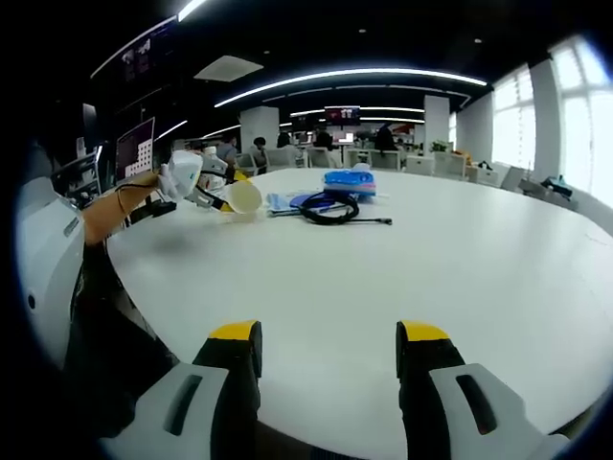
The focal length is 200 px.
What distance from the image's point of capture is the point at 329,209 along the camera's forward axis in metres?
0.450

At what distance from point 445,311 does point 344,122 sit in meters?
4.292

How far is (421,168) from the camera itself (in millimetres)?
2872

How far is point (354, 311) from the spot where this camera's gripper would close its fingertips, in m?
0.066

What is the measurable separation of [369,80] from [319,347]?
18.948 ft

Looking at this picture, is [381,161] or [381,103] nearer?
[381,161]

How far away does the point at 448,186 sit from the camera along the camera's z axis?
78.0cm

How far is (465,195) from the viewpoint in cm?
62.5

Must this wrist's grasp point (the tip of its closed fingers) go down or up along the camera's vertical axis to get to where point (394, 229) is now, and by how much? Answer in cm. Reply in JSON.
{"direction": "up", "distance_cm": 6.6}

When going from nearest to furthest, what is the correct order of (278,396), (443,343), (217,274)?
1. (443,343)
2. (278,396)
3. (217,274)

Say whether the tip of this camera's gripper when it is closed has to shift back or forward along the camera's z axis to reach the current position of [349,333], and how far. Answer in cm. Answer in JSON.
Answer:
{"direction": "forward", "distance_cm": 3.6}

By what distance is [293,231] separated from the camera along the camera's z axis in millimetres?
364

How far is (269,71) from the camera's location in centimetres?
345.7

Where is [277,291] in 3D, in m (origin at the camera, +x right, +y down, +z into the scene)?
(-0.050, 0.063, 0.217)

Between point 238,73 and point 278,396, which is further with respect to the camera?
point 238,73

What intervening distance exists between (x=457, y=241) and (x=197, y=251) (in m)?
0.459

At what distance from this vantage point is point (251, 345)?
0.082 metres

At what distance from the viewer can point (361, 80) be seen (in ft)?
13.182

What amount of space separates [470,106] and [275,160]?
5.570 metres

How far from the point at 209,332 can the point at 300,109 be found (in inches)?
245.67

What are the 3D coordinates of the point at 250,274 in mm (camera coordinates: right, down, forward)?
(-93, 51, 247)

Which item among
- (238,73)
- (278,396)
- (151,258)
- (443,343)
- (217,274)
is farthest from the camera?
(238,73)

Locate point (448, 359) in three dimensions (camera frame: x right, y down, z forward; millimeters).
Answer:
(54, 53, 62)

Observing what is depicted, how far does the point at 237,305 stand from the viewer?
19.5 cm

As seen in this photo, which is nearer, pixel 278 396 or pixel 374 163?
pixel 278 396

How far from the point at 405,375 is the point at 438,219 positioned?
414mm

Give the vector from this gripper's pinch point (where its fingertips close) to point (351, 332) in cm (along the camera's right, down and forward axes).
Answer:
(1.4, 3.0, 3.6)
